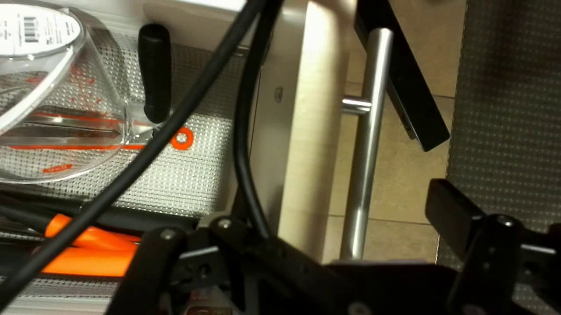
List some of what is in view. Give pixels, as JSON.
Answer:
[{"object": "clear container", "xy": [97, 131]}]

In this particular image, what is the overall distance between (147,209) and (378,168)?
2.185 ft

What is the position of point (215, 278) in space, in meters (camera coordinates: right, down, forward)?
(-0.024, 0.043, 0.115)

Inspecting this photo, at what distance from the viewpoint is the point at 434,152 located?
0.888m

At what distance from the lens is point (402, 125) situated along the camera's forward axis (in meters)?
0.874

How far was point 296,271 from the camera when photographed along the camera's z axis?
0.084m

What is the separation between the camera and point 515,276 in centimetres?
8.3

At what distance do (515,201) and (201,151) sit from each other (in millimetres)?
961

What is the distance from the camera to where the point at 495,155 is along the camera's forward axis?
0.913 meters

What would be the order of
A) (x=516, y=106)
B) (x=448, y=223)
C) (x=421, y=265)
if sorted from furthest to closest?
(x=516, y=106)
(x=448, y=223)
(x=421, y=265)

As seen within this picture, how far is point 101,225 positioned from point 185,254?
254mm

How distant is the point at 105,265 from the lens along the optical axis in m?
0.283

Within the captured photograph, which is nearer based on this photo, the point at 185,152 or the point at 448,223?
the point at 448,223

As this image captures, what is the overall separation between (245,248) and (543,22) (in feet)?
3.961

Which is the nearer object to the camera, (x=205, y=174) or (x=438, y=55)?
(x=205, y=174)

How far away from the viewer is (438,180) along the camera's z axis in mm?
154

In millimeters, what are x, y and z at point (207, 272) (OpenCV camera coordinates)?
(-27, 41, 114)

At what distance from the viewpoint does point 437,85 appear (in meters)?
0.888
